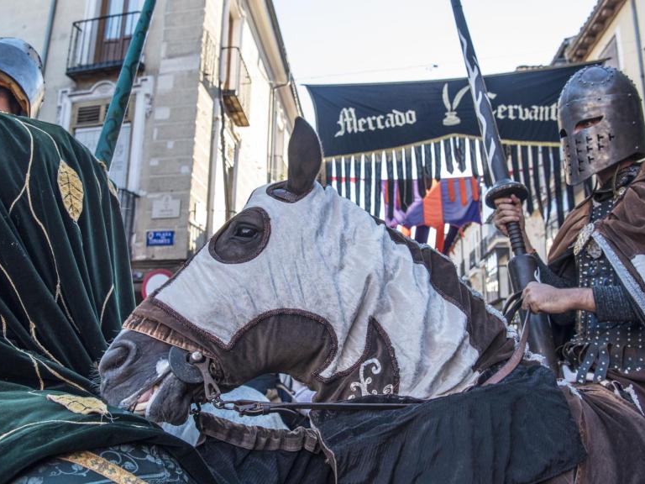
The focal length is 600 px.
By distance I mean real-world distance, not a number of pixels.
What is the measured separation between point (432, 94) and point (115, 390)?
5.76 m

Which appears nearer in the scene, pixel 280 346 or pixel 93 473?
pixel 93 473

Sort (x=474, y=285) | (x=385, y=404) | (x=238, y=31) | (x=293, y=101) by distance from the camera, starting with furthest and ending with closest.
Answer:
(x=474, y=285), (x=293, y=101), (x=238, y=31), (x=385, y=404)

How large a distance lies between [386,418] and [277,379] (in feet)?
16.7

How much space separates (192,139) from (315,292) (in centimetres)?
998

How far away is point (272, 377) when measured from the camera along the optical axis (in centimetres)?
570

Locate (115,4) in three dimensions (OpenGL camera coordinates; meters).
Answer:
(-4.20, 4.82, -12.19)

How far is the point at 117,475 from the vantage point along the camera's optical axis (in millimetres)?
1195

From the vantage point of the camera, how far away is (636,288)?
2.01m

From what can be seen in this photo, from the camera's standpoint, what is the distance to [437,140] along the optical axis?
6.23 metres

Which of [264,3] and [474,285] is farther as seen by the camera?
[474,285]

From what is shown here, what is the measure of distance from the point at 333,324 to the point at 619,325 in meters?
1.36

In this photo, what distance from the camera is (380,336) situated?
1.49 meters

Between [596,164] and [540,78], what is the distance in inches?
178

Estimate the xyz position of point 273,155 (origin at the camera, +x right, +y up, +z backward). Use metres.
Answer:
(-1.43, 2.54, -17.50)

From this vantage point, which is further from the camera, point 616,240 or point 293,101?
point 293,101

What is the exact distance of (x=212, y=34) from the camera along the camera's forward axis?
1208cm

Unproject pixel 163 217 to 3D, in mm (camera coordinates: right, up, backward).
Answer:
(-2835, 442, -10695)

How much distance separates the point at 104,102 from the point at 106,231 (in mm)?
10256

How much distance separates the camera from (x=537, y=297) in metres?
2.12

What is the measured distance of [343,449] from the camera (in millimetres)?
1405

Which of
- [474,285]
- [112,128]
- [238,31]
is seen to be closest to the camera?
[112,128]

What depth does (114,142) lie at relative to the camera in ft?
9.79
